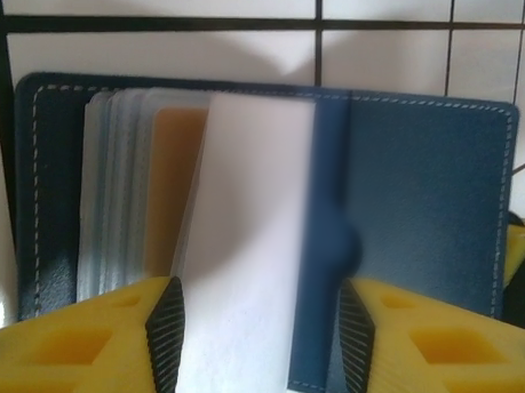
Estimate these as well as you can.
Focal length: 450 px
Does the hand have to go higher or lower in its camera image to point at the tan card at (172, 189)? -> up
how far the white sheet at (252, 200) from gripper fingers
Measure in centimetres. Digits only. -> 2.4
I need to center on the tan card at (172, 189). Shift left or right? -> left
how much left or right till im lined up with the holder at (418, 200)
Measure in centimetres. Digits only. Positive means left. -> -4.9
